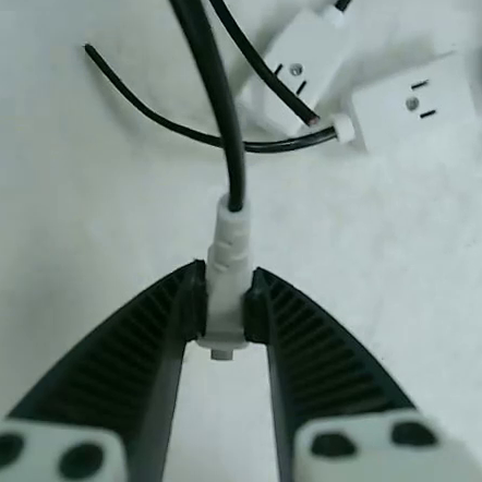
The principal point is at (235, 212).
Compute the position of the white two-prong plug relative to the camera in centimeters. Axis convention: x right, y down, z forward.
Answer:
[-0.2, 1.0, 12.3]
